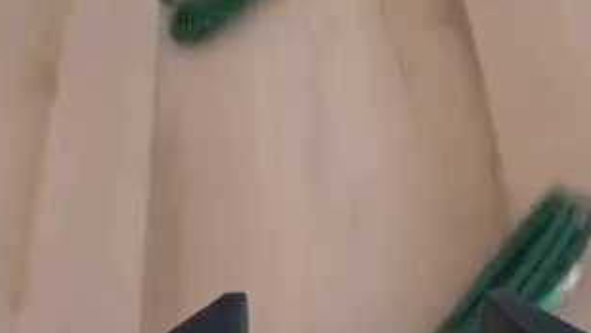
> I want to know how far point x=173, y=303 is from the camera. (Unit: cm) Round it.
approximately 22 cm
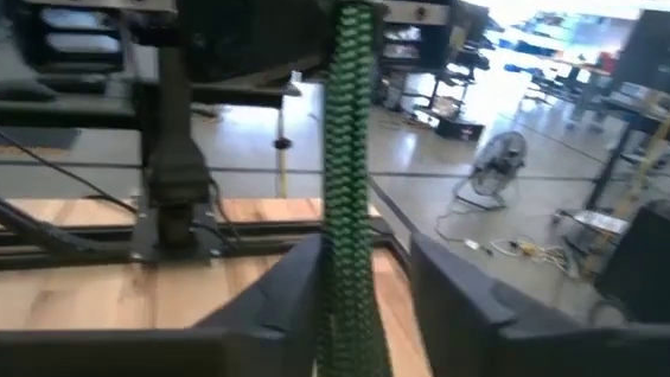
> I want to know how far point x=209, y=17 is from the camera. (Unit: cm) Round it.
approximately 13 cm
